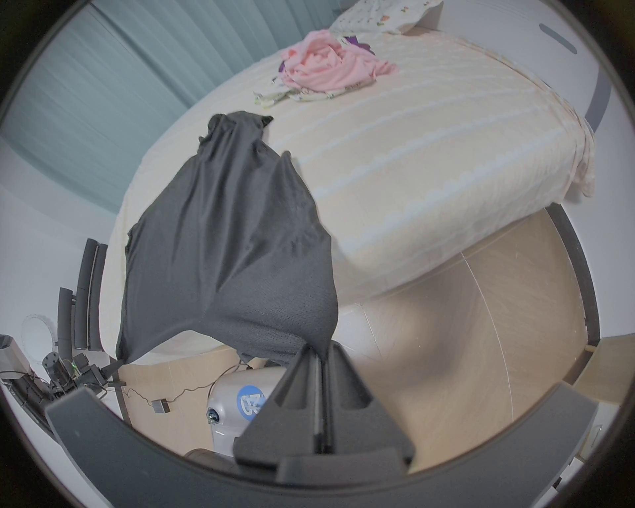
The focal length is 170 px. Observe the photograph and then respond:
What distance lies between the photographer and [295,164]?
24.0 cm

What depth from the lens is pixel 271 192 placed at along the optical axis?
0.720 ft

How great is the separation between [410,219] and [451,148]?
0.418 feet

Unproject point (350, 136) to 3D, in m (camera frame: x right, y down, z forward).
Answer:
(0.050, -0.178, 0.225)

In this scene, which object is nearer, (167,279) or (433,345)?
(167,279)

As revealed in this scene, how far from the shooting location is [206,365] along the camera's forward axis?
0.661m

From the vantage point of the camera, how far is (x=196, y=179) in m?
0.315

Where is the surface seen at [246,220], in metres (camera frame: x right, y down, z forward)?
(-0.098, -0.047, 0.225)

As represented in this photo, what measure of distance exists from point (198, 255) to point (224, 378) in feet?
1.266

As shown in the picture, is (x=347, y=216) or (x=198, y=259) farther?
(x=198, y=259)

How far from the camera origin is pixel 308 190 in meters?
0.212

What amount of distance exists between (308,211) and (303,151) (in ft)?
0.399

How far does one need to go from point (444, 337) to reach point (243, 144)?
76.1 cm

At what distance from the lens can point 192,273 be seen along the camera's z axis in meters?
0.223

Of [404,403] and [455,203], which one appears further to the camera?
[404,403]

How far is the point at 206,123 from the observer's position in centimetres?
46.1

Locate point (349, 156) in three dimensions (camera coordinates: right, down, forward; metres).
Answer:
(0.044, -0.134, 0.213)

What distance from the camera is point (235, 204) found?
0.772ft

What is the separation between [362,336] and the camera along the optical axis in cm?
52.7

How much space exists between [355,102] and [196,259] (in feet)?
1.276

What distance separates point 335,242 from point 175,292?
26.6 centimetres

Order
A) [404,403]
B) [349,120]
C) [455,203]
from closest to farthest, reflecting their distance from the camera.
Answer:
[455,203] → [349,120] → [404,403]

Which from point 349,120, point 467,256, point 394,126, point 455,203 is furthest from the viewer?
point 467,256
